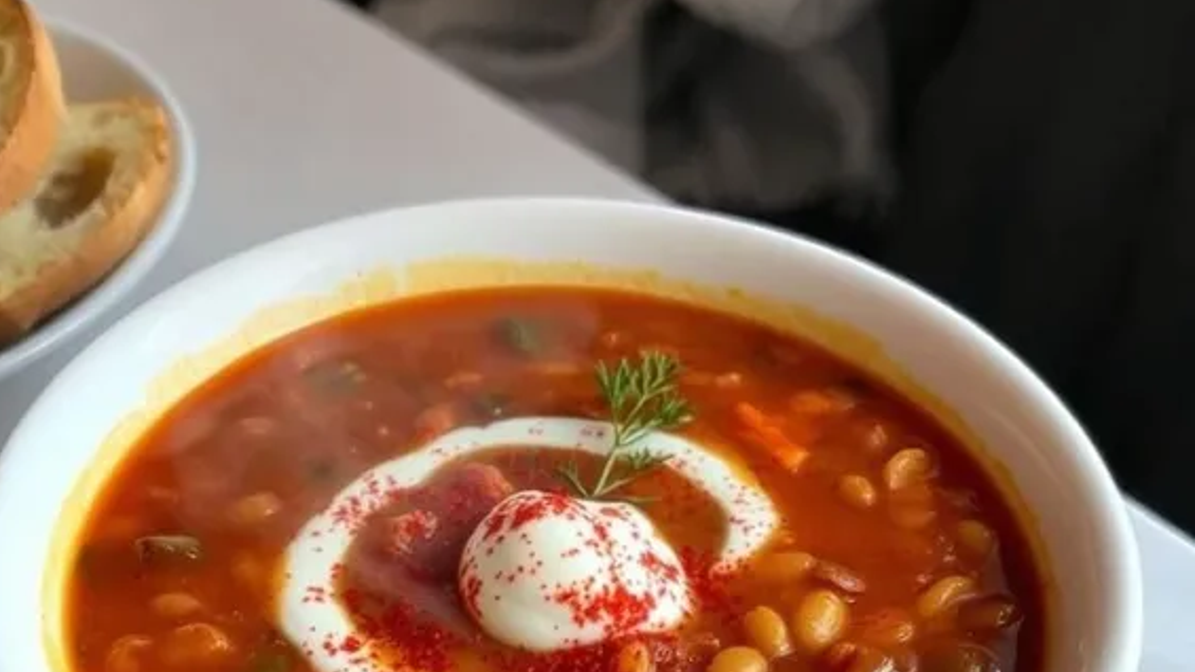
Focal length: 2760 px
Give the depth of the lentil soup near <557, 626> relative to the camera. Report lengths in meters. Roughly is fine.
The depth is 0.42 meters.
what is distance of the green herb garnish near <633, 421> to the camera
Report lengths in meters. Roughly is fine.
0.47 meters from the camera.
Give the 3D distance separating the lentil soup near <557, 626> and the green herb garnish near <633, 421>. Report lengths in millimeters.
My estimate is 59 millimeters.
